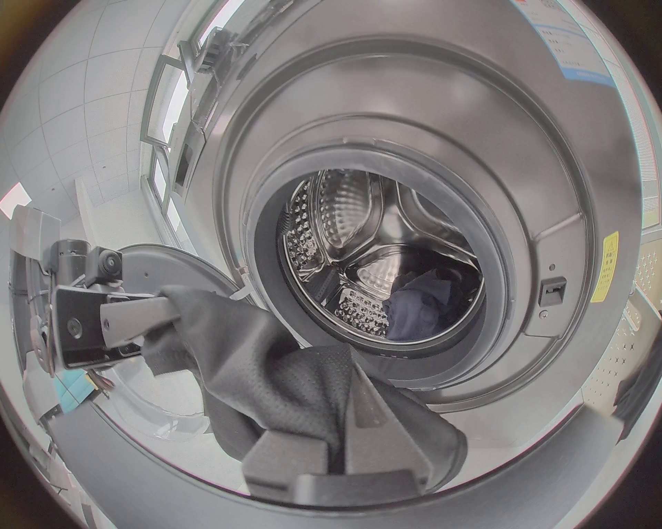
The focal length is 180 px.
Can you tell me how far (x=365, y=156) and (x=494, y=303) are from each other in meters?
0.143

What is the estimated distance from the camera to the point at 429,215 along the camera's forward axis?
0.348 meters

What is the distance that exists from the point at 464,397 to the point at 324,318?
26.8 cm

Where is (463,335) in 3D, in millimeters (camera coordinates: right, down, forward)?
(165, 89, 181)

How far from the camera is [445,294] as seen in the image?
0.287m

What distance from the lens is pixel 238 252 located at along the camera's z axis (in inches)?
10.57

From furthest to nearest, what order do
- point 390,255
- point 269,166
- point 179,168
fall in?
point 390,255 > point 179,168 > point 269,166

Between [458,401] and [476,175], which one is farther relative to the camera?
[458,401]

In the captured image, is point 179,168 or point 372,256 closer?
point 179,168

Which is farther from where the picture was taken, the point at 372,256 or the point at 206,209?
the point at 372,256

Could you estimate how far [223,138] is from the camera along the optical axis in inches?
6.09

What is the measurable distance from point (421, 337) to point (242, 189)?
0.355 metres

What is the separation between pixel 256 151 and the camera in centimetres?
15.4

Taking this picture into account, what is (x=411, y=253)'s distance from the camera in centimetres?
41.8

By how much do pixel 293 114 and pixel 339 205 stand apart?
0.351 meters

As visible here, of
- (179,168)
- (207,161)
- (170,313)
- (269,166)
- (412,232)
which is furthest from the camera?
(412,232)

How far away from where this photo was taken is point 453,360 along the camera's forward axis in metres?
0.168

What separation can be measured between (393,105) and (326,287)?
1.400 feet

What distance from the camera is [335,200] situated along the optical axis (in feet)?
1.511

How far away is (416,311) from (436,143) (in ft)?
0.897

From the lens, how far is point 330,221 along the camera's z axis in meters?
0.499

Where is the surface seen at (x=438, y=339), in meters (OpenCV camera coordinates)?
(0.157, 0.112, 0.227)

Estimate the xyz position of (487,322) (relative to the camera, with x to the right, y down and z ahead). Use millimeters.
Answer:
(128, 49, 113)
